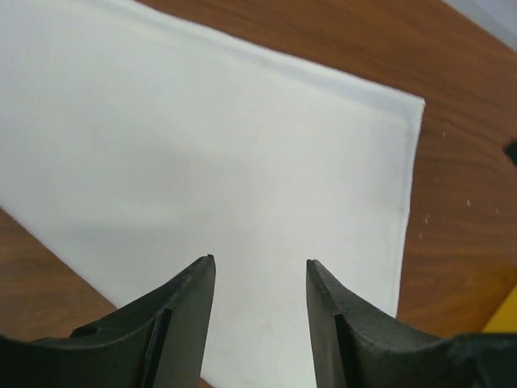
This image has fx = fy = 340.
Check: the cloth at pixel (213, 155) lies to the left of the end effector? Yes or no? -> yes
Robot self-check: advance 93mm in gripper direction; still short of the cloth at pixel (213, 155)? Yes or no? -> yes
